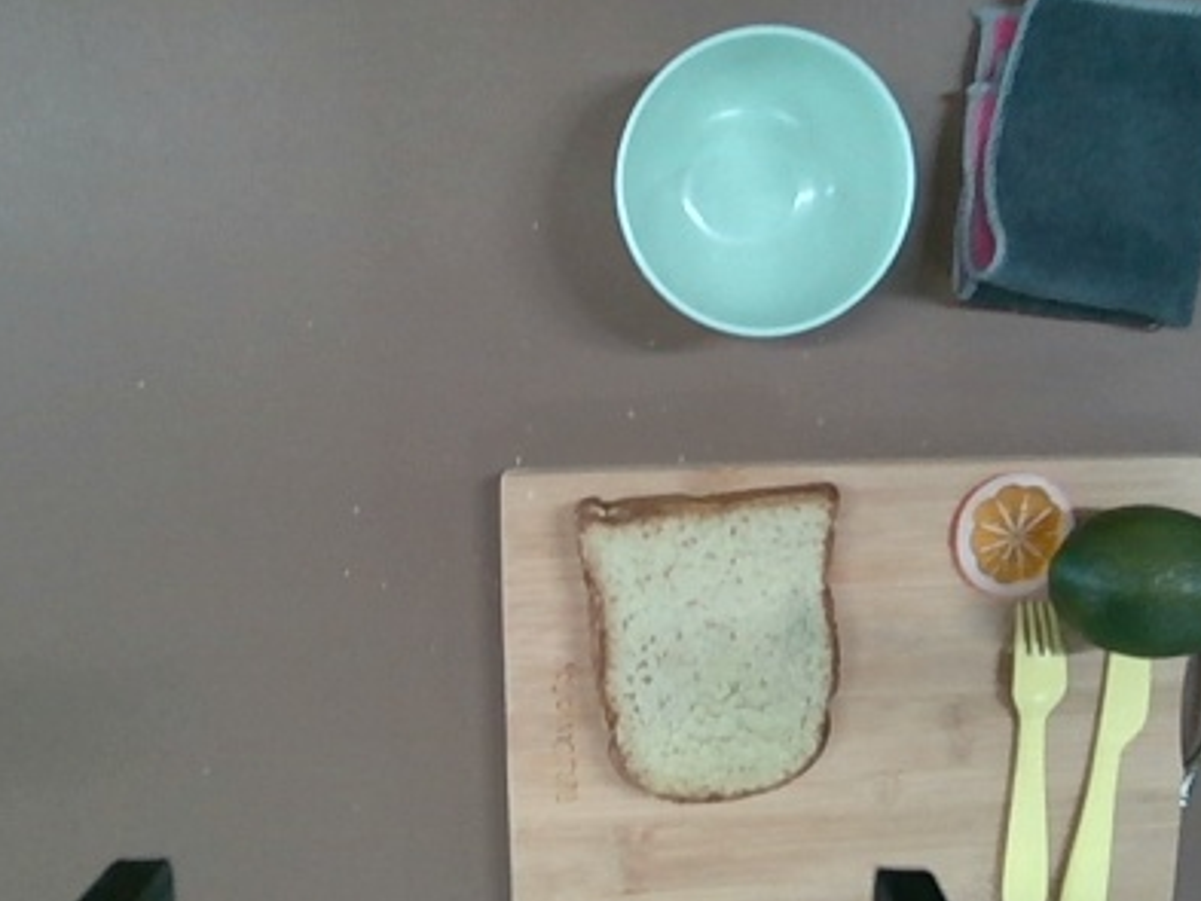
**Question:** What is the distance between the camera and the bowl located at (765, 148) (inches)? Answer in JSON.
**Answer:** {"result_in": 19.6}

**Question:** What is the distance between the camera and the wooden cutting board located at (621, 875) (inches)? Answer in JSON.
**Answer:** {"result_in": 22.0}

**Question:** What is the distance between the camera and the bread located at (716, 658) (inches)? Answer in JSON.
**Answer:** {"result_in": 20.9}

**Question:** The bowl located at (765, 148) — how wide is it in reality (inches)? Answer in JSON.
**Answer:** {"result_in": 4.7}

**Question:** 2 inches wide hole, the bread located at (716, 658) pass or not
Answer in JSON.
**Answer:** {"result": false}

